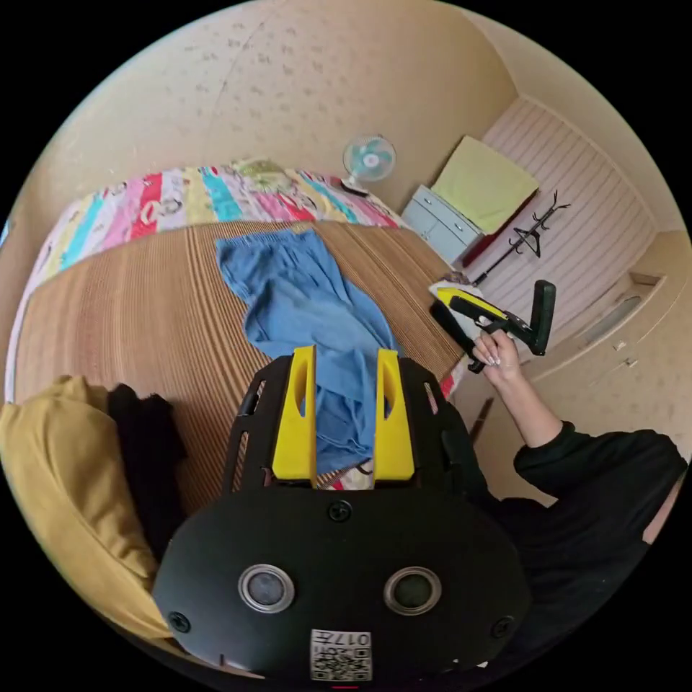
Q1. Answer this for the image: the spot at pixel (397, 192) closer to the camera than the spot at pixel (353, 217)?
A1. No

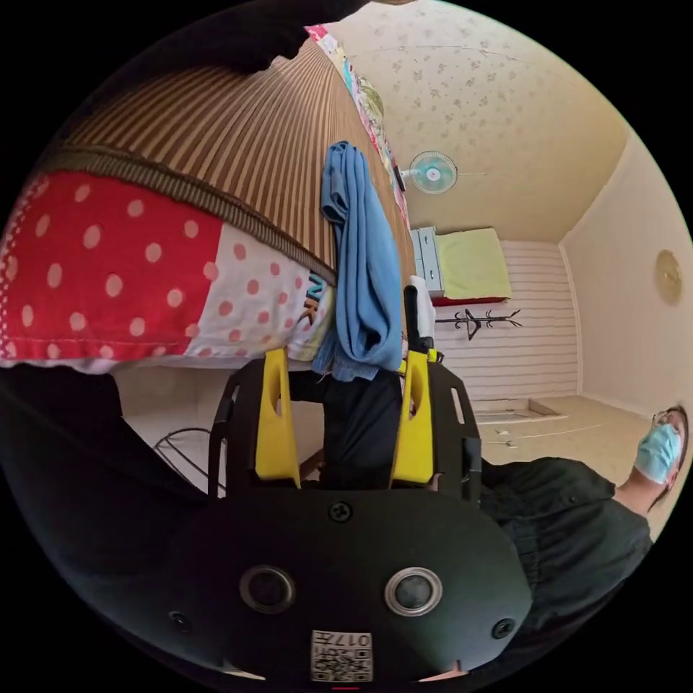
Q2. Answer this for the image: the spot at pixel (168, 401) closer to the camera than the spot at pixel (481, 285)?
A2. Yes

